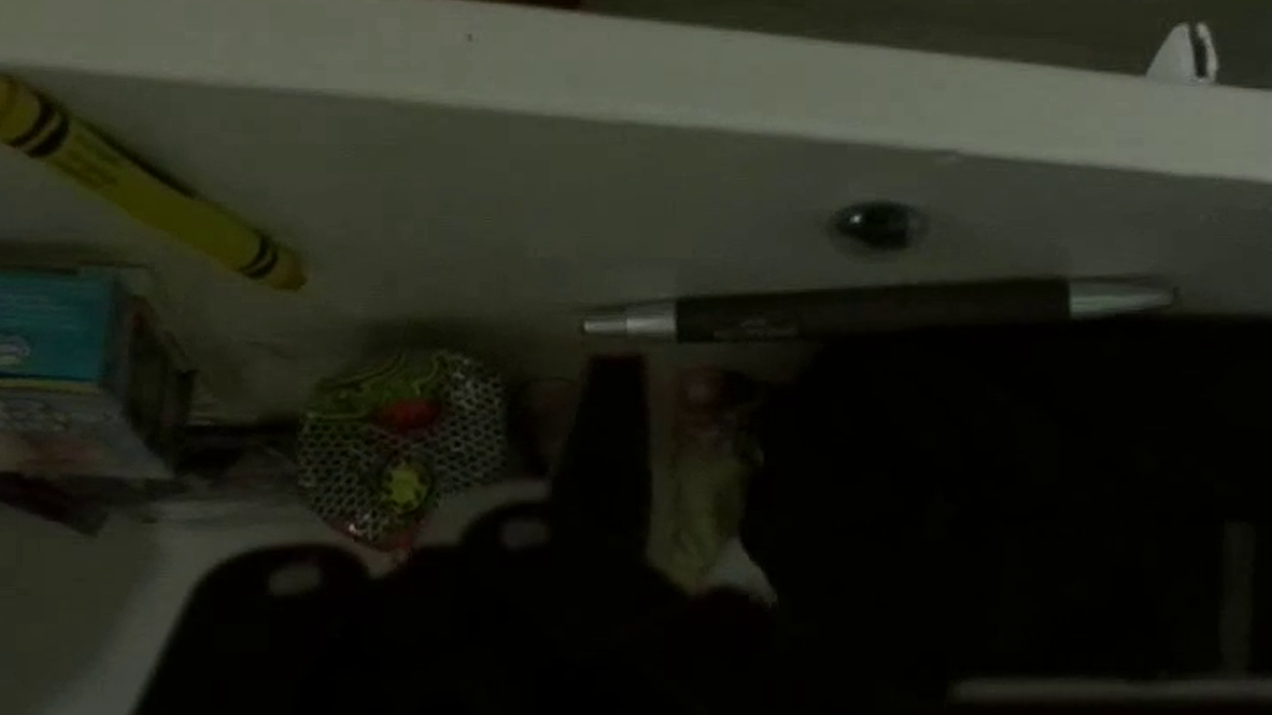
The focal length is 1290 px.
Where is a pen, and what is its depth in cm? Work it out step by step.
Pixel: (830, 314)
Endpoints: (582, 328), (1176, 294)
Size in pixels = √((1176 - 582)² + (328 - 294)²) = 595 px
Actual size ≈ 13.7 cm
Distance from the camera = focal length × actual size / size in pixels = 1290 × 13.7 / 595 = 29.7 cm
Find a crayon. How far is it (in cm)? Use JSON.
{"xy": [16, 115], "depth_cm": 20.0}
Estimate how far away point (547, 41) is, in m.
0.220
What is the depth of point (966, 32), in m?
0.715
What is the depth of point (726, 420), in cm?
36.0
